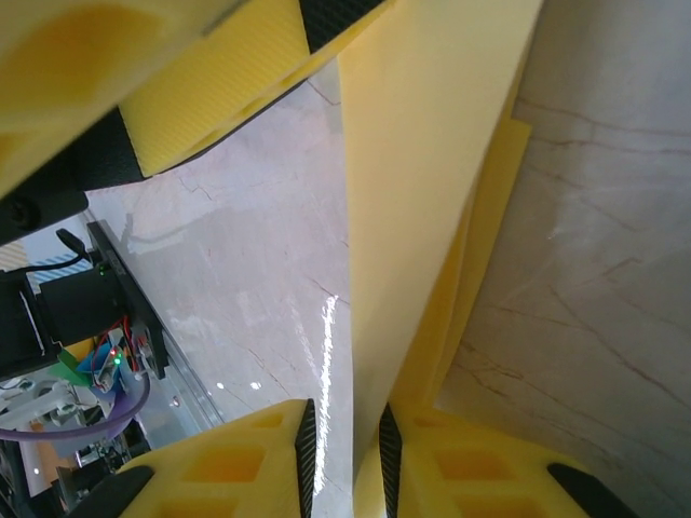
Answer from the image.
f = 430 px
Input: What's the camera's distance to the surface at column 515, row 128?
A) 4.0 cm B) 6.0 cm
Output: B)
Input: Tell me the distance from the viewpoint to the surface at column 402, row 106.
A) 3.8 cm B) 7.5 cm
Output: B)
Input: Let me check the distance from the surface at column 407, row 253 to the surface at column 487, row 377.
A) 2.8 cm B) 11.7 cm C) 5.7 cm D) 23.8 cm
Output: A)
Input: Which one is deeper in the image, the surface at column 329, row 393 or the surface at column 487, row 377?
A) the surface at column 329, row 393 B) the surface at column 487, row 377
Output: A)
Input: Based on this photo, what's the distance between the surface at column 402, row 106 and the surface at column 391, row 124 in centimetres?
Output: 0.4 cm.
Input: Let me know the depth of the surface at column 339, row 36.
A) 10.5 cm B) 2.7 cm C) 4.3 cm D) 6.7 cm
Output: D)
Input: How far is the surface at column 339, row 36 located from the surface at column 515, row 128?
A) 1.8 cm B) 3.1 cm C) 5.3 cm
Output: B)
